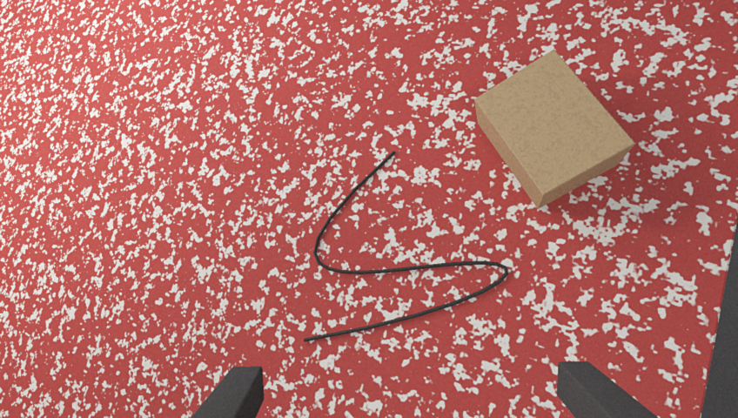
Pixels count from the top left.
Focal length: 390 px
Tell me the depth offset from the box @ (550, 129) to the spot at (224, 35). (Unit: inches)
8.2 in
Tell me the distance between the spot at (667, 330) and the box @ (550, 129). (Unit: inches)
6.9 in
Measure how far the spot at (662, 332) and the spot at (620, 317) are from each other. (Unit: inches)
1.1 in
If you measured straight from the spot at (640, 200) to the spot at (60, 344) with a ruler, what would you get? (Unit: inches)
26.0 in
